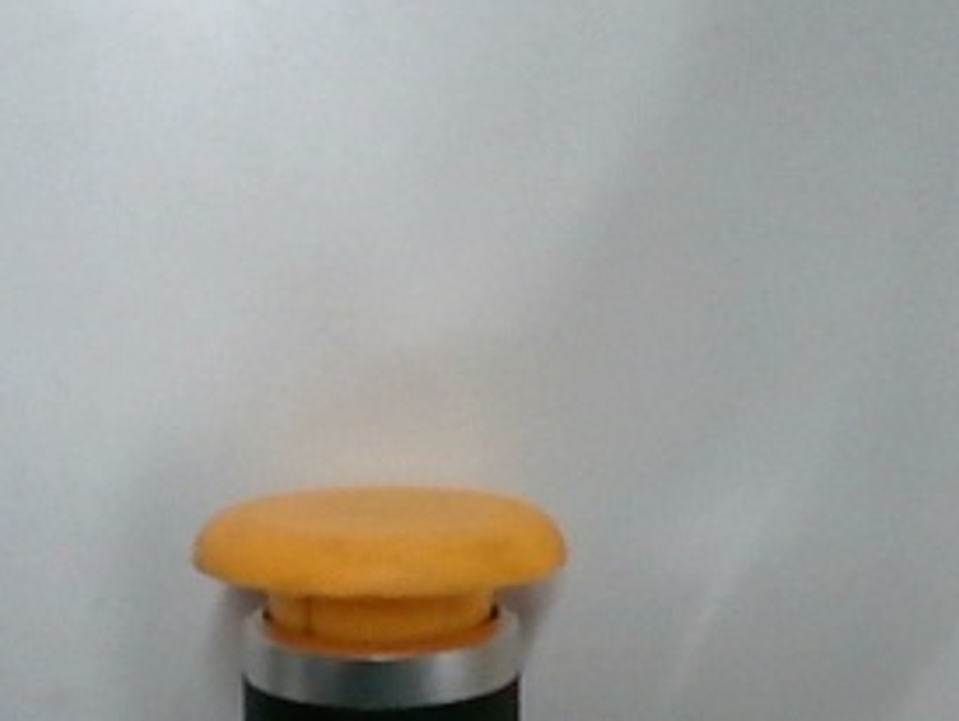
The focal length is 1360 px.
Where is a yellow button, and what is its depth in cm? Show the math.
Position in the image: (369, 572)
Edges: (204, 570), (551, 570)
Size in pixels = 551 − 204 = 347 px
True size ≈ 3.8 cm
Depth = focal length × true size ÷ size in pixels = 1360 × 3.8 ÷ 347 = 14.9 cm
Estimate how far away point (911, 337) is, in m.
0.165
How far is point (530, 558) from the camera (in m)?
0.149
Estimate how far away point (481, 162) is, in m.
0.161
